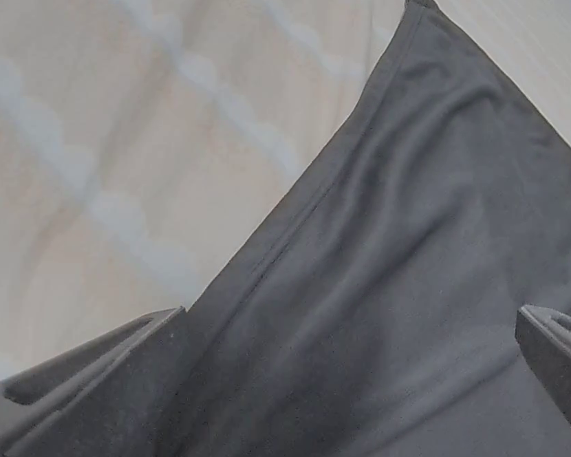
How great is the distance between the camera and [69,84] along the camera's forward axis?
14.0cm

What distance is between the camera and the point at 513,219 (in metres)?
0.234

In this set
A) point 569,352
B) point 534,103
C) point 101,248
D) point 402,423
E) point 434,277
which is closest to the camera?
point 569,352

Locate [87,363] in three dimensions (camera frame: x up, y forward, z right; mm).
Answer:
(-31, 75, -43)

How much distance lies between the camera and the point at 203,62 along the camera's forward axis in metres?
0.170

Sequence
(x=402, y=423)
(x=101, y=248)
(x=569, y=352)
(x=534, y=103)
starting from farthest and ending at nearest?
(x=534, y=103)
(x=402, y=423)
(x=101, y=248)
(x=569, y=352)

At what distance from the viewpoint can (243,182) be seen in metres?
0.166

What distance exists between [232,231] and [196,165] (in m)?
0.033

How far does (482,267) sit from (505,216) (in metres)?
0.053

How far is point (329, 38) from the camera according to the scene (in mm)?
211

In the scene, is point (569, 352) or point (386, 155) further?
point (386, 155)

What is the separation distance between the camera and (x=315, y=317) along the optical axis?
0.159 metres

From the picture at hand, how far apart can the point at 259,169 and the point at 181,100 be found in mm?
49

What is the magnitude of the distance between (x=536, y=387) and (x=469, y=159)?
16.8 centimetres

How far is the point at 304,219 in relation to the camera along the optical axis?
0.169 meters

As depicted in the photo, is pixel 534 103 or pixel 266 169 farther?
pixel 534 103

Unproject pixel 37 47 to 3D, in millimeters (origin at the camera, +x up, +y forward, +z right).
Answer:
(75, 136, -118)

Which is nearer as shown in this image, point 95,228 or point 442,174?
point 95,228

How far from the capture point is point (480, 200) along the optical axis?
0.733 ft

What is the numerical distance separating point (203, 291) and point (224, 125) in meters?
0.077

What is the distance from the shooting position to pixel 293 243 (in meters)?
0.166

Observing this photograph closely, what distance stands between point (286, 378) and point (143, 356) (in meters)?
0.076

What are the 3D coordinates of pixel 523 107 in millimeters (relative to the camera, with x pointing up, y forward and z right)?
(113, 290, 237)
